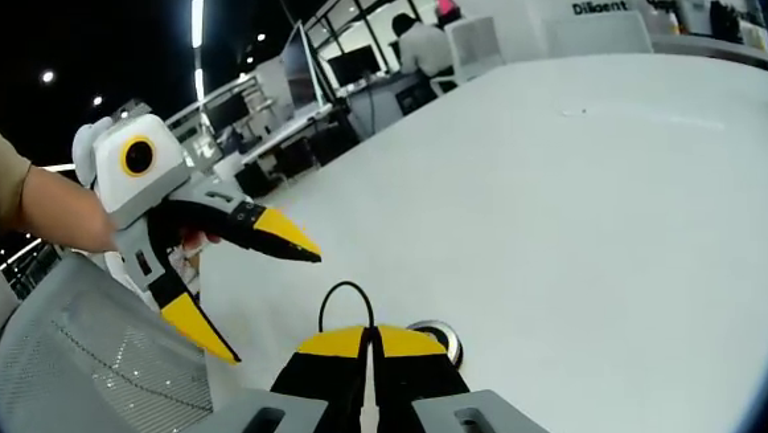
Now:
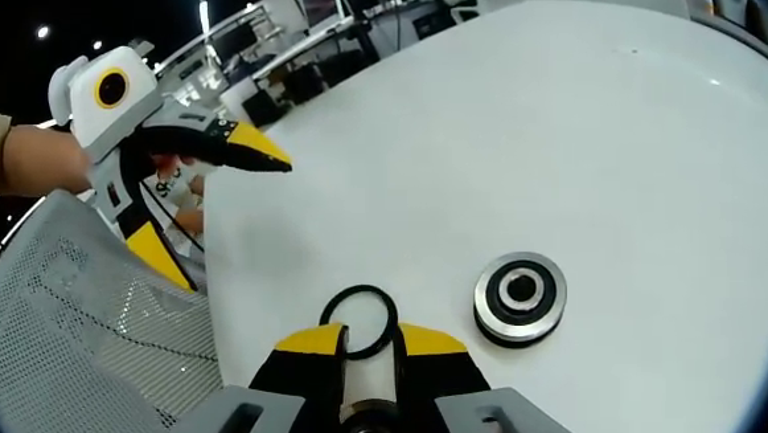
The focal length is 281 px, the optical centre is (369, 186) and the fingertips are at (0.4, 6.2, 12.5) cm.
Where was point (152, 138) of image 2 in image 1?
[178, 211]
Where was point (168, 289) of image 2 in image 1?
[174, 347]
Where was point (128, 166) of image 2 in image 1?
[156, 236]
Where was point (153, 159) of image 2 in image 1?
[179, 232]
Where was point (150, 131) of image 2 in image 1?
[176, 204]
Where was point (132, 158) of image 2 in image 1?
[159, 228]
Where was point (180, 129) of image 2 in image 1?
[207, 207]
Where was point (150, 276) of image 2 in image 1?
[159, 334]
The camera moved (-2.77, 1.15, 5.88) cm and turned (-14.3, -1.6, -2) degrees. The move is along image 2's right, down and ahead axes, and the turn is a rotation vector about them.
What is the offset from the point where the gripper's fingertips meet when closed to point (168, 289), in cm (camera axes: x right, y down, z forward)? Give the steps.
In image 1: (174, 347)
Lens distortion: too large to triangulate
Depth ≈ 20.1 cm
Right of the camera ≈ -18.8 cm
Down from the camera ≈ 9.6 cm
Offset = (right, down, depth) − fingertips = (-18.8, 9.6, 20.1) − (0.4, 6.2, 12.5) = (-19.2, 3.4, 7.6) cm
Between the fingers? no
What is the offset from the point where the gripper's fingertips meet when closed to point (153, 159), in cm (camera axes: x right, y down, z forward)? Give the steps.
In image 1: (179, 232)
Lens distortion: too large to triangulate
Depth ≈ 19.9 cm
Right of the camera ≈ -19.5 cm
Down from the camera ≈ -2.5 cm
Offset = (right, down, depth) − fingertips = (-19.5, -2.5, 19.9) − (0.4, 6.2, 12.5) = (-19.9, -8.7, 7.4) cm
Between the fingers? no
